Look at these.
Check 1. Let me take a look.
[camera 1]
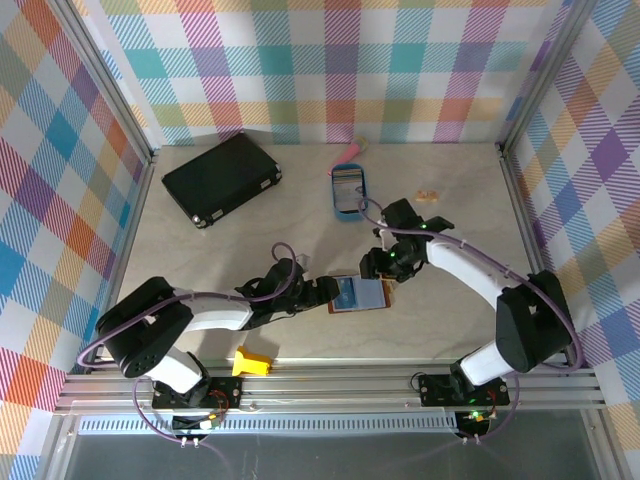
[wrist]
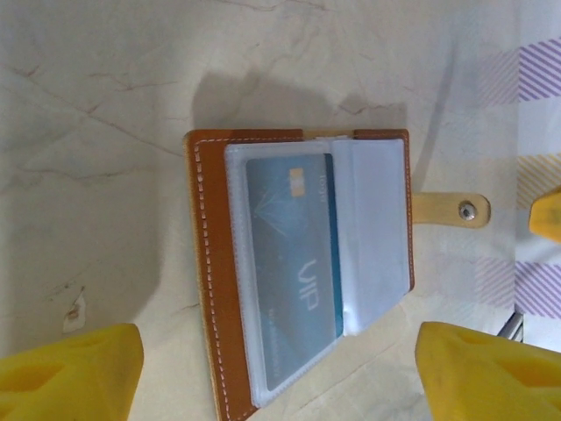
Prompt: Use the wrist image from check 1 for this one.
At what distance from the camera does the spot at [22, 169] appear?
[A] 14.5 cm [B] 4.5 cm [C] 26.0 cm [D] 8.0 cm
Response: [D]

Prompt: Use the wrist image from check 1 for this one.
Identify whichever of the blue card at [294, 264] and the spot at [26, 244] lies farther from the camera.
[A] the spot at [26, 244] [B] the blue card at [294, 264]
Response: [B]

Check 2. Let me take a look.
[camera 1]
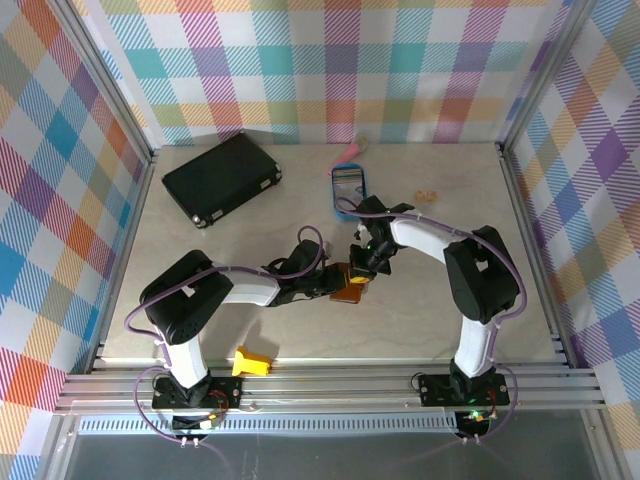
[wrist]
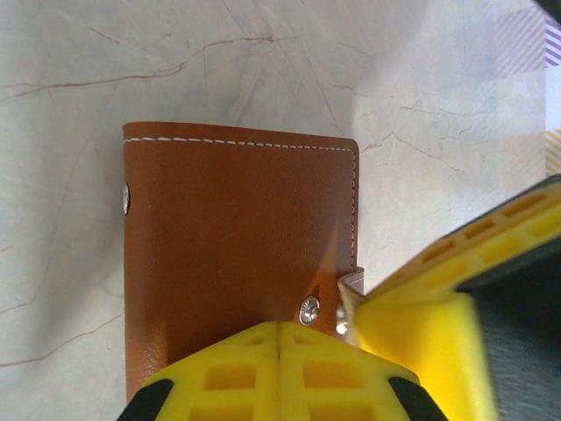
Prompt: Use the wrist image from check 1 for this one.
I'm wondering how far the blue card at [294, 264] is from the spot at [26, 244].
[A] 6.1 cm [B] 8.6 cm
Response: [B]

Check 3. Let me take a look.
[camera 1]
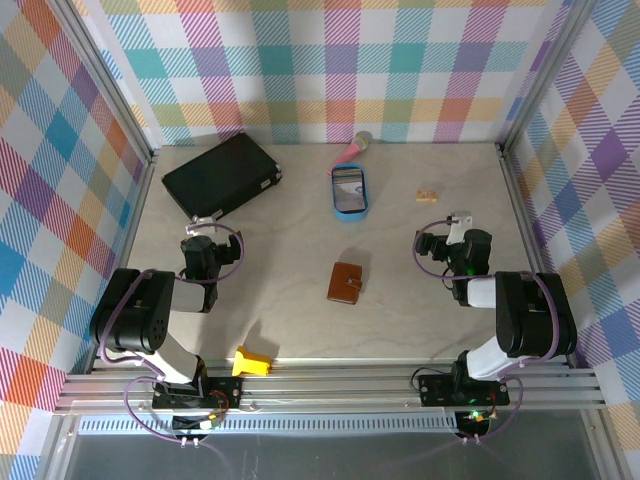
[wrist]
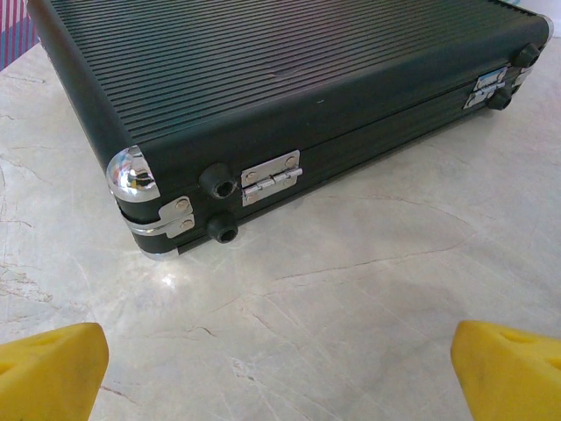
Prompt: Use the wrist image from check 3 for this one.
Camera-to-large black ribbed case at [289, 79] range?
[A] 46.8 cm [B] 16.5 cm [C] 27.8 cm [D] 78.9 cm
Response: [B]

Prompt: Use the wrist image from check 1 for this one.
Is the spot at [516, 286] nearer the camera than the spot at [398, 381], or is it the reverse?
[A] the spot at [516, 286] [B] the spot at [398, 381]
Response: [B]

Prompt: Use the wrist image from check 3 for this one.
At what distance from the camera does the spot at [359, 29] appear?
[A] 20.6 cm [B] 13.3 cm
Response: [A]

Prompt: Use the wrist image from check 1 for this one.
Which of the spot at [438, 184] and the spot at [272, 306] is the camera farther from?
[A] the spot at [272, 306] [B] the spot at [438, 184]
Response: [B]

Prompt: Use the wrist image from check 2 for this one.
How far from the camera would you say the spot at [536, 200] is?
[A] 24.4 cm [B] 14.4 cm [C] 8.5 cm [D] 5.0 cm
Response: [C]

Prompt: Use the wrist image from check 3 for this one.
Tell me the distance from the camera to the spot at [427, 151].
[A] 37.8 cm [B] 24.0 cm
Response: [B]

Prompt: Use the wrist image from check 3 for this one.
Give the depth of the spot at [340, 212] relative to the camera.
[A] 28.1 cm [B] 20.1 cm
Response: [B]

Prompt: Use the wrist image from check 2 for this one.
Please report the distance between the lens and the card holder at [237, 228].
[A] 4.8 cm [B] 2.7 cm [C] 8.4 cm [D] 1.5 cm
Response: [C]

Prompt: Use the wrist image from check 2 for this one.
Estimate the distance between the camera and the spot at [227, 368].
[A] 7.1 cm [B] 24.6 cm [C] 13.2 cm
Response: [A]

